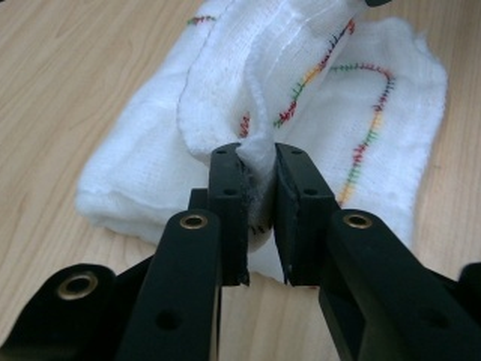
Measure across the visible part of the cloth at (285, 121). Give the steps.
Real size ≈ 14.9 cm
Edge pixels: (118, 119), (439, 123)
Apparent size = sqrt((439 - 118)^2 + (123 - 119)^2) = 321 px
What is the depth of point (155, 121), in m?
0.14
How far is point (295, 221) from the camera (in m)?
0.08
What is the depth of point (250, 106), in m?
0.10
